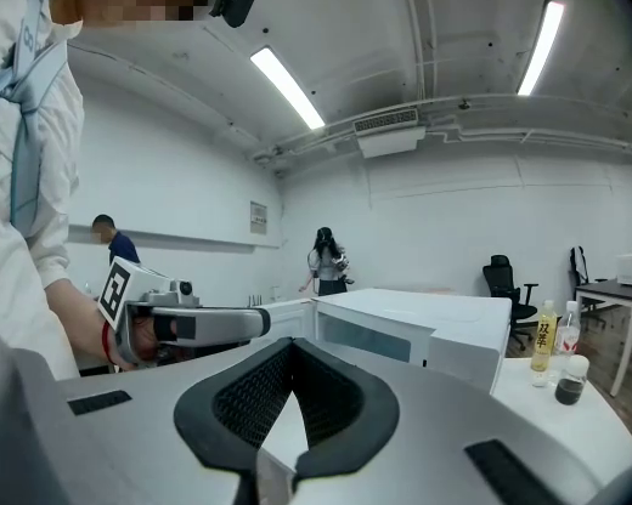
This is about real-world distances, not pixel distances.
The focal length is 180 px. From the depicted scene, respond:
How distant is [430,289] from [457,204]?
4.414 feet

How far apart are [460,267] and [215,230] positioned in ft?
11.796

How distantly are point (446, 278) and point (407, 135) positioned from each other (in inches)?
84.71

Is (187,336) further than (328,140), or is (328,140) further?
(328,140)

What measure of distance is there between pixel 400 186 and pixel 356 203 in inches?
30.43

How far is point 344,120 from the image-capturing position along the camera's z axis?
6.895 feet

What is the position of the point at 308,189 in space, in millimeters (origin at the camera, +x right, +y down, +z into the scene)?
(-139, -1216, 3450)

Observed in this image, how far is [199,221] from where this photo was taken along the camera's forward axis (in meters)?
2.067

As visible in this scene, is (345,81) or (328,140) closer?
(345,81)

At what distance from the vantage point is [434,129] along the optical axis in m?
2.092

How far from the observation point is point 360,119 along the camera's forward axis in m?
2.141

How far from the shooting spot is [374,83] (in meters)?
1.894

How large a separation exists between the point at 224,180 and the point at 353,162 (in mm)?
2215

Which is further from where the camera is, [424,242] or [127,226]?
[424,242]

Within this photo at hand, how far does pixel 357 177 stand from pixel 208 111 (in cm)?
253.0

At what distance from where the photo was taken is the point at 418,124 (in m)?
2.139

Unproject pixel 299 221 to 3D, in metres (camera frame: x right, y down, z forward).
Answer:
(-0.315, -0.606, 3.539)

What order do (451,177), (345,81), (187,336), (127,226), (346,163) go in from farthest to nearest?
(346,163), (451,177), (345,81), (127,226), (187,336)

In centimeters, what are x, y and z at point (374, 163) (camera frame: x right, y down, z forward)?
(104.1, -152.2, 294.2)

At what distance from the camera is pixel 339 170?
3.193 meters

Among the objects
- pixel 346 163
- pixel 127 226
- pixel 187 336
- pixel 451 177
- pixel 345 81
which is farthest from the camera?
pixel 346 163

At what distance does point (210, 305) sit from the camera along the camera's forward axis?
7.413 feet

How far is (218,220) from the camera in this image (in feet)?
7.660
